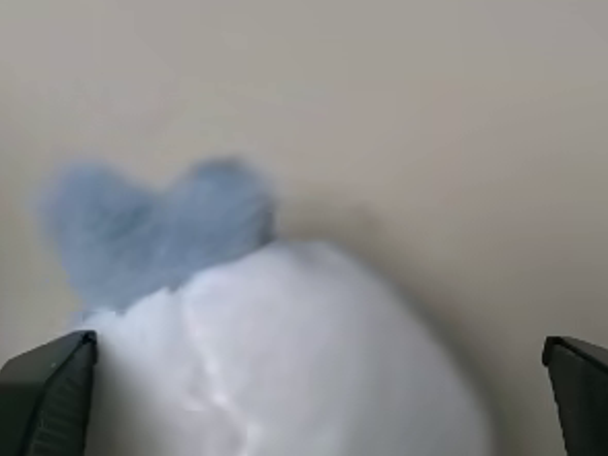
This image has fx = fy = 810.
From the plush located at (271, 438), how far is the spot at pixel (190, 401)? Reply in plain English. Answer: Somewhere around 0.016 m.
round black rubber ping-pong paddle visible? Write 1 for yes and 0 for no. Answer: 0
